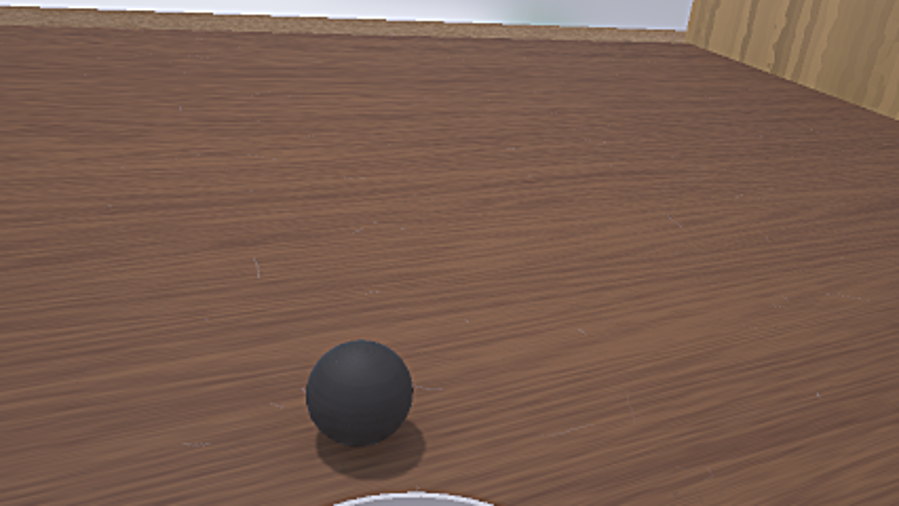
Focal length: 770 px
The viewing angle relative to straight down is 63°.
